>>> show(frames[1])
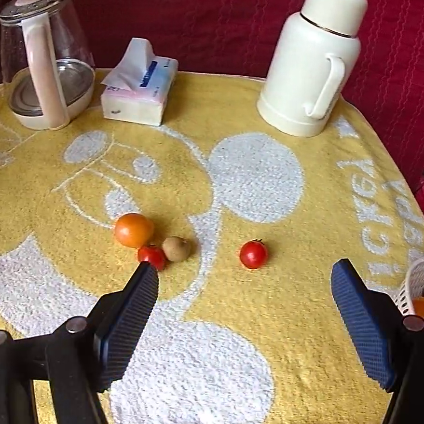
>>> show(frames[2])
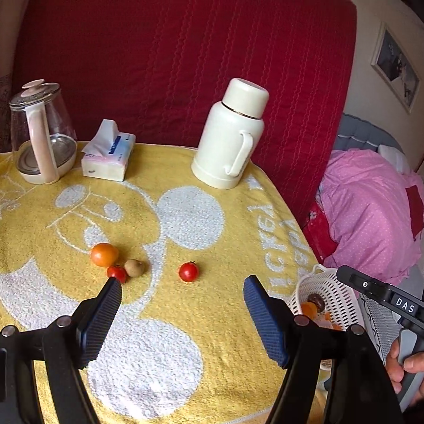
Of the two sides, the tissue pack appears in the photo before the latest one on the left.
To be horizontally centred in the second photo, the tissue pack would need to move right.
